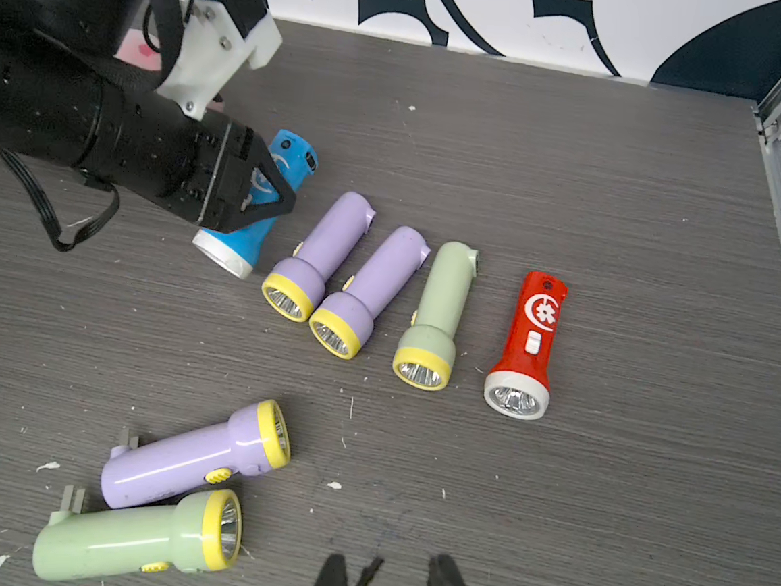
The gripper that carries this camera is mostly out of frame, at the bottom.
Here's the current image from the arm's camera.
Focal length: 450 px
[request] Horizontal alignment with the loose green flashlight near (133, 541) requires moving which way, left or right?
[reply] Left.
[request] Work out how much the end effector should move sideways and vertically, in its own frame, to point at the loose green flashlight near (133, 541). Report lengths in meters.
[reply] 0.168 meters left / 0.156 meters down.
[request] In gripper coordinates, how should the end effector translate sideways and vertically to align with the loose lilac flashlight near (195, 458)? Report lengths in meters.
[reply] 0.139 meters left / 0.129 meters down.
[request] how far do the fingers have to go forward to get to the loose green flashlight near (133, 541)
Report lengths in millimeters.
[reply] 131 millimeters.
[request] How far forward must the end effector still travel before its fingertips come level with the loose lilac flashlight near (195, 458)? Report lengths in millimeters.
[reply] 170 millimeters.
